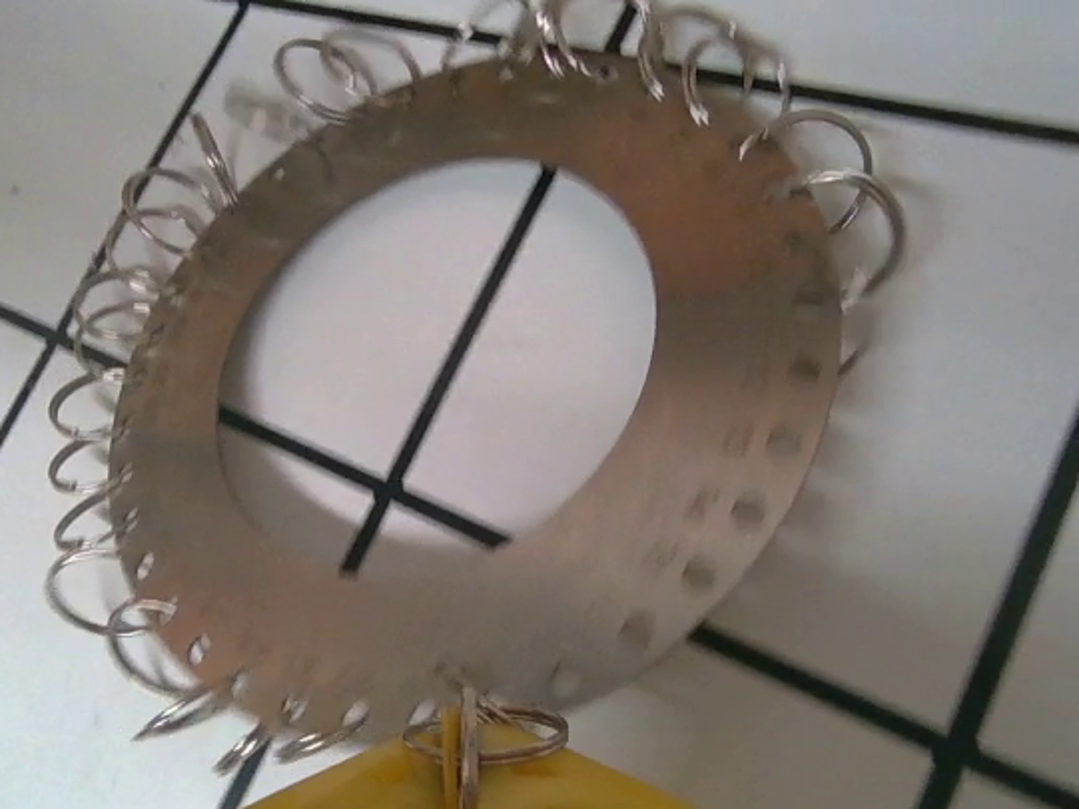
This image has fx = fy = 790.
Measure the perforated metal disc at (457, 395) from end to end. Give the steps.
Physical span: about 14.2 cm
Edges: (112, 454), (838, 331)
Span in pixels = sqrt((838 - 112)^2 + (454 - 331)^2) = 736 px
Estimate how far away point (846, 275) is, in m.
0.134
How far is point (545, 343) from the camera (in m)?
0.149
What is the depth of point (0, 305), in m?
0.200
